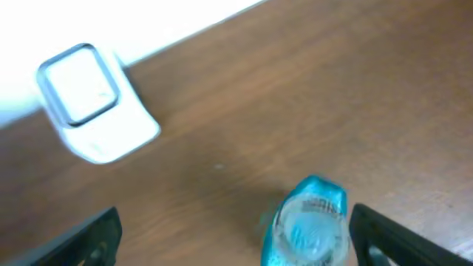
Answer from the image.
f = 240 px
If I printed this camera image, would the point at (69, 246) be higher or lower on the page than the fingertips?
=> lower
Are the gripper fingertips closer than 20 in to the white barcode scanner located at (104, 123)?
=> yes
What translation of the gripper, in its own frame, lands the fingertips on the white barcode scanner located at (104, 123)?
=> left 5.8 in; down 1.4 in; forward 6.8 in
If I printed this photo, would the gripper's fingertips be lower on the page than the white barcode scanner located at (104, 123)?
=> yes
